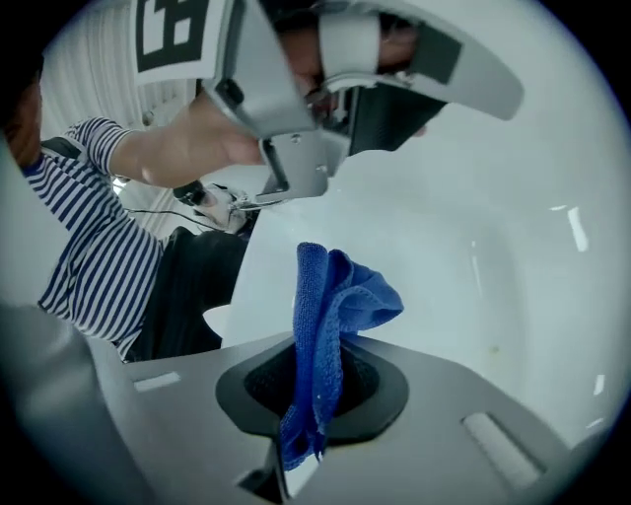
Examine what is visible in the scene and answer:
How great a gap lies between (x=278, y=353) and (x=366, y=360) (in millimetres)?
45

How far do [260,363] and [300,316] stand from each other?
0.036 meters

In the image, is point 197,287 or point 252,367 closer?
point 252,367

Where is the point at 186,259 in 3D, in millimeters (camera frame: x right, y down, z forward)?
(-376, 16, 358)

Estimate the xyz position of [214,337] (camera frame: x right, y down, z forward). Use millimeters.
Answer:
(-305, 252, 367)

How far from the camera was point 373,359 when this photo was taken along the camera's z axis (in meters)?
0.061

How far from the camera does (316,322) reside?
0.086m

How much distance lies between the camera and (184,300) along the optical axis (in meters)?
0.323

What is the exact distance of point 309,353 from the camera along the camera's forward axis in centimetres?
7.9

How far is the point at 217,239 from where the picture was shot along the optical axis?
43.5 centimetres

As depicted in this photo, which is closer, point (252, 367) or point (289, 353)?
point (252, 367)

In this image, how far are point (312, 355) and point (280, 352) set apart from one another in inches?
0.79

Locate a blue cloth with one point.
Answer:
[330, 295]

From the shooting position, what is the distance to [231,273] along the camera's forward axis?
0.418 metres

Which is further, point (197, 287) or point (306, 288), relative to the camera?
point (197, 287)

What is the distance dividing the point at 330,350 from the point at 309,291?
37mm

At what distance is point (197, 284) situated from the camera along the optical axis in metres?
0.360

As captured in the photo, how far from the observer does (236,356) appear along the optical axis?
0.192 ft
